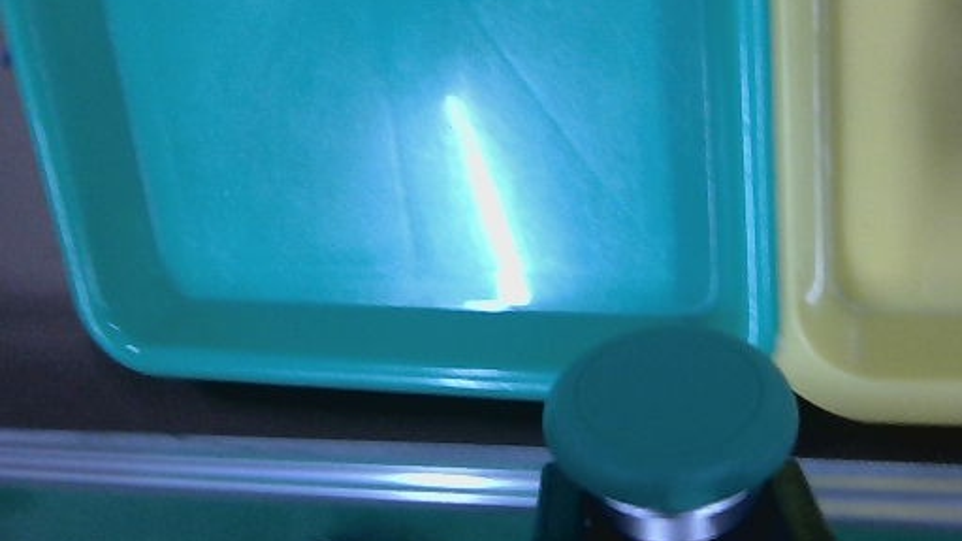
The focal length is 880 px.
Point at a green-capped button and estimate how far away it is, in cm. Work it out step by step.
Pixel: (671, 419)
Opposite edges: (558, 460), (782, 378)
Apparent size = √((782 - 558)² + (460 - 378)²) = 239 px
True size ≈ 4.0 cm
Depth = focal length × true size / apparent size = 880 × 4.0 / 239 = 14.7 cm
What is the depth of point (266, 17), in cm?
29.5
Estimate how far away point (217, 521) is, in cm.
27.7
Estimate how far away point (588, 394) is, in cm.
14.8
